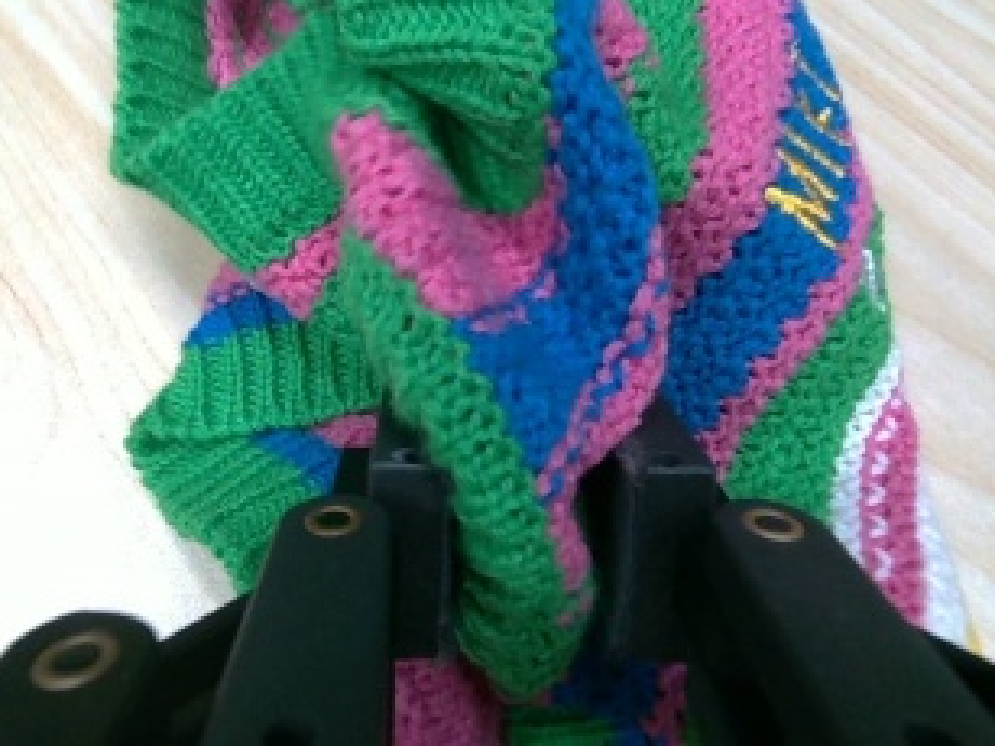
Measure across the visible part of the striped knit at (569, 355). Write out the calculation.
Physical size ≈ 9.5 cm
Endpoints: (186, 355), (896, 355)
Size in the image = 896 − 186 = 710 px
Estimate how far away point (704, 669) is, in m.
0.069
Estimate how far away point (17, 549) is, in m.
0.113
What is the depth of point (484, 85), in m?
0.075
